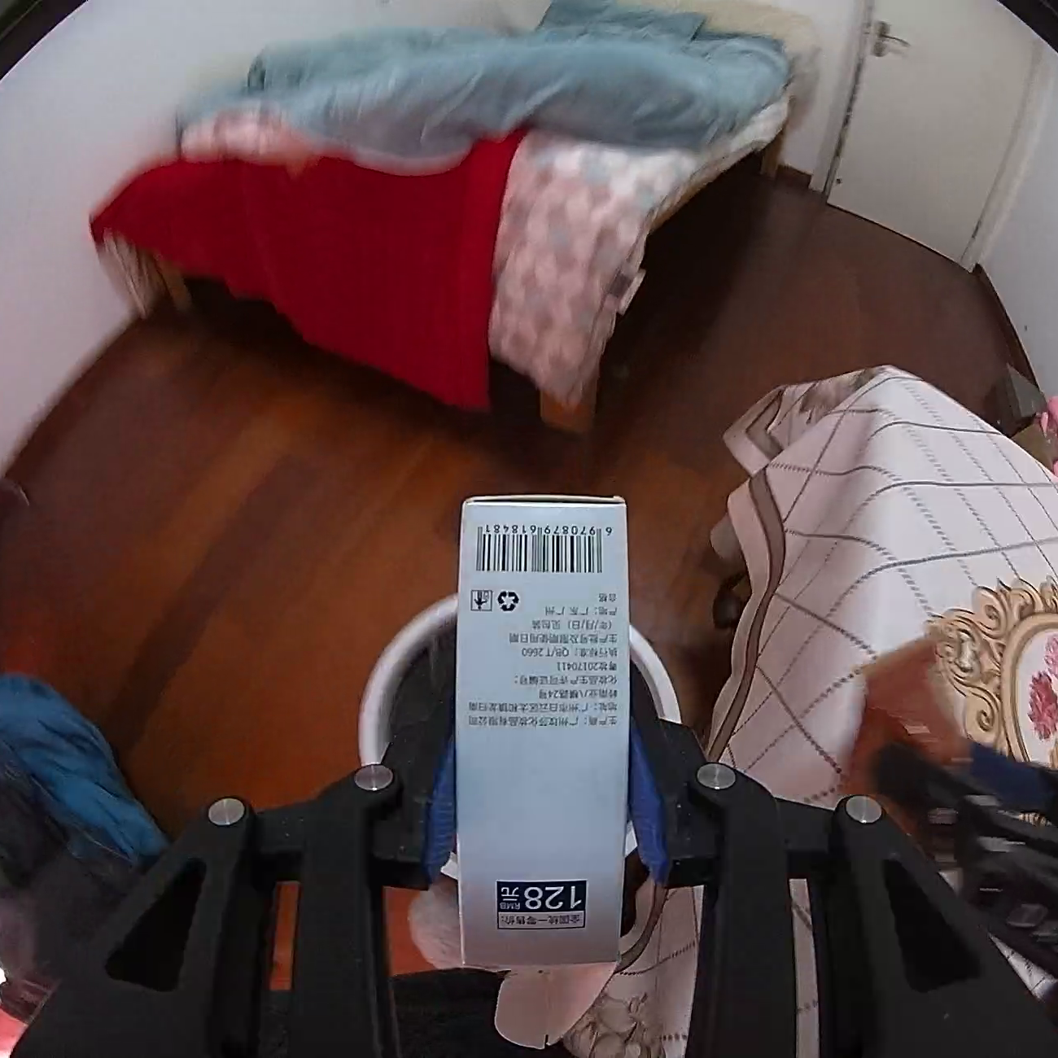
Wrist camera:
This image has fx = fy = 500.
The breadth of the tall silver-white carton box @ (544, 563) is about 1.4 inches.
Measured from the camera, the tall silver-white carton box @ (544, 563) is 4.1 inches away.
